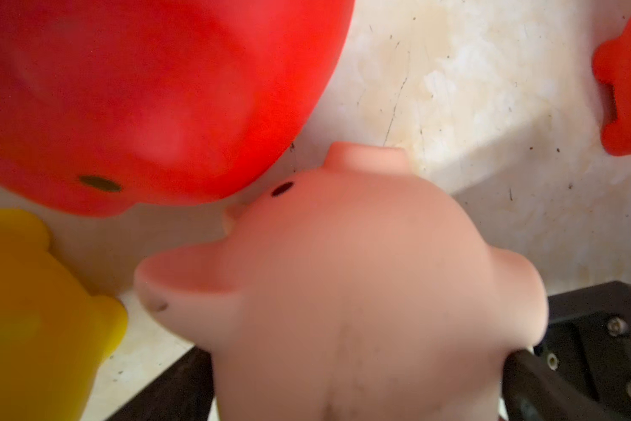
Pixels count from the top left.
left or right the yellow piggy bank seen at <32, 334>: left
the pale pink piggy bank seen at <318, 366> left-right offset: 0.4 inches left
